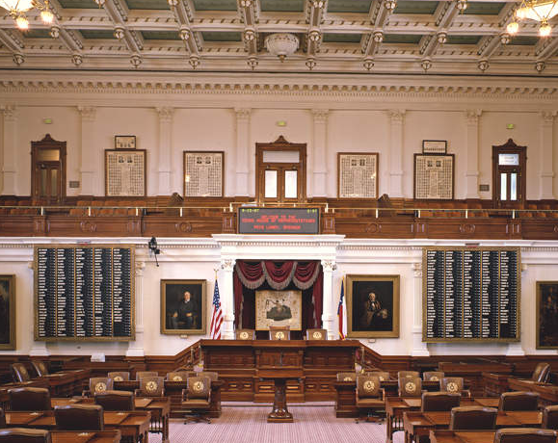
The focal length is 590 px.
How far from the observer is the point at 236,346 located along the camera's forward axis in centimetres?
1228

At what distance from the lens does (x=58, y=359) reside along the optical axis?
578 inches

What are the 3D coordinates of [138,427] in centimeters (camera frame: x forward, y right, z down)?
(721, -167, 244)

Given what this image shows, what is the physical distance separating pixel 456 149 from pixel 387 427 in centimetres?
1174

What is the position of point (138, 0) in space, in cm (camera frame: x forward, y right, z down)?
(1485, -354, -557)

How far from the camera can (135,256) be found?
50.6ft

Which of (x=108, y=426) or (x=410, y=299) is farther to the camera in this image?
(x=410, y=299)

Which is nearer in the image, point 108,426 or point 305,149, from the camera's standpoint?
point 108,426

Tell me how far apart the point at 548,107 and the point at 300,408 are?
12720mm

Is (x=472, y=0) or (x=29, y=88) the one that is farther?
(x=29, y=88)

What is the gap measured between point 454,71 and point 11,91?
44.7 feet

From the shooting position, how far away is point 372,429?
32.3ft

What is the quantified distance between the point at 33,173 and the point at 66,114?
2.10m

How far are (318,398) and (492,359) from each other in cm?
540

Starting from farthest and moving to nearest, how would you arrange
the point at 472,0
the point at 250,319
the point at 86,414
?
the point at 250,319
the point at 472,0
the point at 86,414

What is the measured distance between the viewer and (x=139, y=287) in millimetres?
15503

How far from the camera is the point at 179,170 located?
60.6 feet

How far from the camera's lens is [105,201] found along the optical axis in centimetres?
1801

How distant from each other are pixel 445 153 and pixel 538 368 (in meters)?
8.44

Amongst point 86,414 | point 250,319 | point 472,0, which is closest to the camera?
point 86,414

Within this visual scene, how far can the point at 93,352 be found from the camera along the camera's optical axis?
15.5 m

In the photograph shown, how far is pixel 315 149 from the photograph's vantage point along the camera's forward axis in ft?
60.0

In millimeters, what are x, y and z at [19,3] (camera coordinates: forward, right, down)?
(10068, -4382, -3697)
